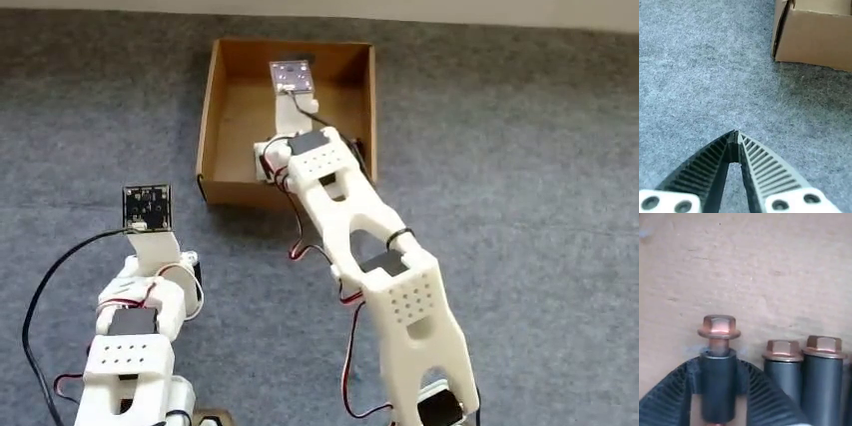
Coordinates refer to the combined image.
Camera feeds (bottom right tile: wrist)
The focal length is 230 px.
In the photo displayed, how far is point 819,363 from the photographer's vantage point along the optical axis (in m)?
0.110

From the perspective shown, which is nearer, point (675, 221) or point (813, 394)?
point (813, 394)

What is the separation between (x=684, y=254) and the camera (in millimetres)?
143

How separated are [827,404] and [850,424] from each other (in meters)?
0.018

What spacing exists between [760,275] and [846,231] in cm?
5.5

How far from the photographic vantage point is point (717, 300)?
13.9 cm

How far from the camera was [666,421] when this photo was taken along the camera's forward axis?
0.080 meters

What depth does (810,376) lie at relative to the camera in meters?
0.112

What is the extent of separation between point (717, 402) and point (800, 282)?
0.081 metres

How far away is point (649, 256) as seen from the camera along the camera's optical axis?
5.72 inches

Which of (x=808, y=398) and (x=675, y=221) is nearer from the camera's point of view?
(x=808, y=398)

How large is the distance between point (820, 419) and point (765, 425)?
0.137 ft

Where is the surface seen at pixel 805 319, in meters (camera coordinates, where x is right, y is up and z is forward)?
(0.035, 0.000, 0.131)

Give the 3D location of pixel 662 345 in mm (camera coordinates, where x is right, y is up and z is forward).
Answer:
(-52, -16, 141)

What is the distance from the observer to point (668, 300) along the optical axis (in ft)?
0.468

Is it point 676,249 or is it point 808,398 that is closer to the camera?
point 808,398

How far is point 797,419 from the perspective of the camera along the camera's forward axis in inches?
3.23

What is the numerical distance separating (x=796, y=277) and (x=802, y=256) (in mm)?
13

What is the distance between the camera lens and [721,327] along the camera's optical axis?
0.107 m

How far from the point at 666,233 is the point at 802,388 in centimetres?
12.3

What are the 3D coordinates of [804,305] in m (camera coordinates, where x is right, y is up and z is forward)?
(0.034, 0.008, 0.132)
